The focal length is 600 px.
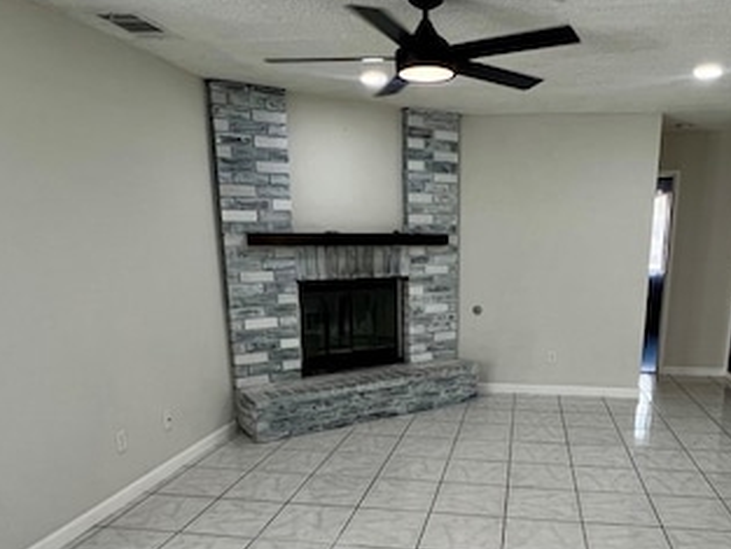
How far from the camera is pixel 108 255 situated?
3.22 meters

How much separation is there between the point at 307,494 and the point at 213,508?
48 centimetres

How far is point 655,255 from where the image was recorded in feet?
21.3

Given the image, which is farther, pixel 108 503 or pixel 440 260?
pixel 440 260

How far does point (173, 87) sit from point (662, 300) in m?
4.64

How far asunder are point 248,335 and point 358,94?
1891 mm

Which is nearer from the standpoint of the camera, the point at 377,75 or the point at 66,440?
the point at 66,440

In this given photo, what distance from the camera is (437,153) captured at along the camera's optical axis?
504 cm

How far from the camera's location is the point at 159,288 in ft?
11.8

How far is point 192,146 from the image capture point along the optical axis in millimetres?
4049

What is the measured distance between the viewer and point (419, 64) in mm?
2491

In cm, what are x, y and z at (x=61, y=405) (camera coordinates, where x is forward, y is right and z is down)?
(285, -135, 63)

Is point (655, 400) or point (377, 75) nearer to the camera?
point (377, 75)

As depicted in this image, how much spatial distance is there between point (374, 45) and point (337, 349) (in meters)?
2.26

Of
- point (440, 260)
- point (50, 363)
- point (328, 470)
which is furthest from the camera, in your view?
point (440, 260)

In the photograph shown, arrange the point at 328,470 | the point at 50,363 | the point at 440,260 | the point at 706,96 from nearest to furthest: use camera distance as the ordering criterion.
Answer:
1. the point at 50,363
2. the point at 328,470
3. the point at 706,96
4. the point at 440,260

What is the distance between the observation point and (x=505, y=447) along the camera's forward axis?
3767 millimetres

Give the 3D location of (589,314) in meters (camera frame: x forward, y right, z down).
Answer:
(4.97, 1.96, 0.36)

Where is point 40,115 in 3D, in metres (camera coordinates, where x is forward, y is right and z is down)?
(2.90, -1.33, -0.61)

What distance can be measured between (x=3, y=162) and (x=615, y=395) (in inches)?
177

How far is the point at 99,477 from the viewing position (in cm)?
303

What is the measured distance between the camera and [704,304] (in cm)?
562

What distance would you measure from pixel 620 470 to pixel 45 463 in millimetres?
3007
